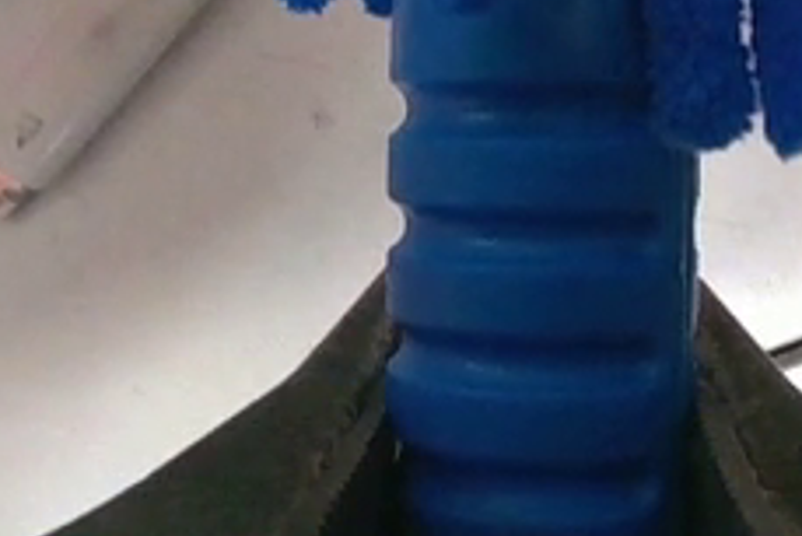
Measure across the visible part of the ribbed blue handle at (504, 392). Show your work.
Actual size ~ 2.4 cm
Edge pixels: (386, 392), (691, 392)
Size in pixels = 691 - 386 = 305 px
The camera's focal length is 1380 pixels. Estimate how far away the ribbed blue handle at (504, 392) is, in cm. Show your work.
Distance from the camera = focal length * actual size / size in pixels = 1380 * 2.4 / 305 = 10.9 cm
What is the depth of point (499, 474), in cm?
10.7
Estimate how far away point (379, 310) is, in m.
0.132
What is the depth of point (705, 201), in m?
0.358
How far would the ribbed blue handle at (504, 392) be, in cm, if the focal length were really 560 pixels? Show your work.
Distance from the camera = focal length * actual size / size in pixels = 560 * 2.4 / 305 = 4.4 cm
